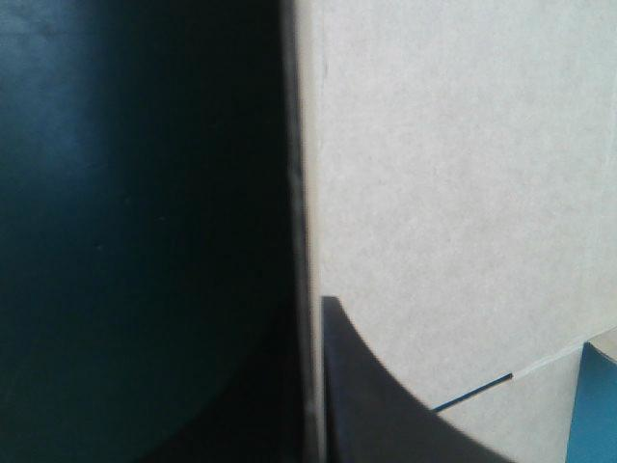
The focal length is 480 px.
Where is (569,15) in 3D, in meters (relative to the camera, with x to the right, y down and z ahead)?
(0.112, -0.081, 0.204)

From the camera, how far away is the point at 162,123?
0.129 metres

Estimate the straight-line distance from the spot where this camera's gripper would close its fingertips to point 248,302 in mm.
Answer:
40

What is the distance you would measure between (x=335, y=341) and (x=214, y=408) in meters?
0.028

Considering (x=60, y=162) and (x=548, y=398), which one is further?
(x=548, y=398)

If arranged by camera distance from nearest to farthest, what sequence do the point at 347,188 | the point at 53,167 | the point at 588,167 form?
the point at 53,167
the point at 347,188
the point at 588,167

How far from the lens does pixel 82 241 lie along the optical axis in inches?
4.95

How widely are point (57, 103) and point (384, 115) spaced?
0.329 ft

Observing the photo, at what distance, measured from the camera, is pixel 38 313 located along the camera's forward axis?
0.124 m

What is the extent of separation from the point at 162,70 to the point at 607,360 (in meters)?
0.271

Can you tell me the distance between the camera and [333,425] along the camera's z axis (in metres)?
0.067

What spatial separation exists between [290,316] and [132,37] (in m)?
0.080

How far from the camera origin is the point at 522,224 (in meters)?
0.219

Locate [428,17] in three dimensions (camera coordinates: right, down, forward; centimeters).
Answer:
(4.3, -6.6, 16.6)

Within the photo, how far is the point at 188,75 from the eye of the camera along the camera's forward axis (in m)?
0.130

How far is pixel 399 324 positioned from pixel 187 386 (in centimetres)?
8.6

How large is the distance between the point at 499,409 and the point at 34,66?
248 mm

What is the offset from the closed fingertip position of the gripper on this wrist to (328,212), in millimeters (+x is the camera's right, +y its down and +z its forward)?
(6, -30, 42)

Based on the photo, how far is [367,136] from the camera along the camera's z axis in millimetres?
164

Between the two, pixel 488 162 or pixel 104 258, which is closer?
pixel 104 258

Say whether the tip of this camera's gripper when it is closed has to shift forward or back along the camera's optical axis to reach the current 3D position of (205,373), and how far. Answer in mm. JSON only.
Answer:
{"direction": "forward", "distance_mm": 33}

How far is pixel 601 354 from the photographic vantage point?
0.264 meters

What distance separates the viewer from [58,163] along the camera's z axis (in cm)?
11.9

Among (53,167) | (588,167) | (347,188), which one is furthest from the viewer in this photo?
(588,167)

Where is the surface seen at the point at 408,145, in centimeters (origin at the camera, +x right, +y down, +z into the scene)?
(3.8, -2.3, 17.3)

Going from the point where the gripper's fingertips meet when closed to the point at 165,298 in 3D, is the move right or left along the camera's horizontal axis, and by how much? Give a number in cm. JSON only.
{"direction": "left", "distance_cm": 4.3}
